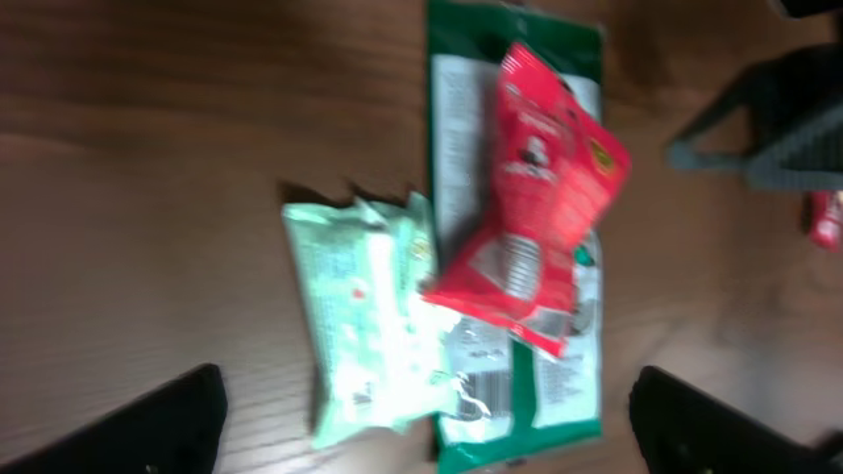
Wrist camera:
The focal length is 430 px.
> If the image is covered over from the top downward, is the mint-green packet @ (361, 244) hidden before the long dark green pouch?
yes
> Coming at the long dark green pouch from the same side as the mint-green packet @ (361, 244): is that the right or left in the camera image?
left
> If a scanner read the photo column by column starting from the left, which would it reach first: the long dark green pouch or the mint-green packet @ (361, 244)?
the mint-green packet
> Suppose a half-photo thumbnail must exclude the red snack bag @ (560, 162). Which half, left or right, should it show?
left
